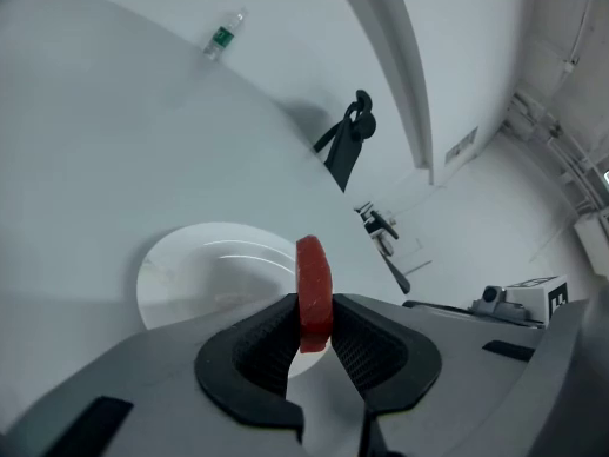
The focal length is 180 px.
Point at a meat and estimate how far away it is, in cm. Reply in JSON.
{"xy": [314, 292], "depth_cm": 9.1}
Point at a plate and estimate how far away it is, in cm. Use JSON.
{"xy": [201, 273], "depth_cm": 9.5}
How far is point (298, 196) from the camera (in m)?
0.286
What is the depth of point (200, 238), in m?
0.105
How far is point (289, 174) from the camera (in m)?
0.316
